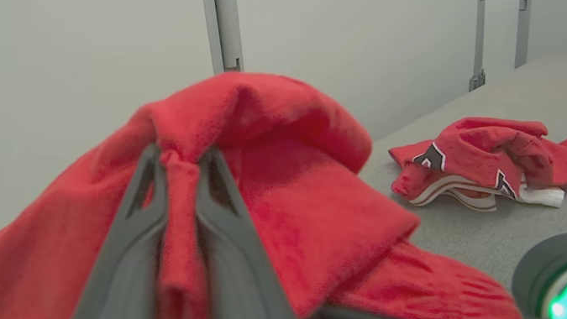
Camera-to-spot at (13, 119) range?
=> Maybe 20.6 inches.
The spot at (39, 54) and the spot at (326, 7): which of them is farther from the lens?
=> The spot at (326, 7) is deeper.
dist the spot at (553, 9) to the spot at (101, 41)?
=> Approximately 52.8 inches.
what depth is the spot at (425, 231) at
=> Close to 20.5 inches.
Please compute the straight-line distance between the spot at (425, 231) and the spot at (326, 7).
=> It's about 24.2 inches.
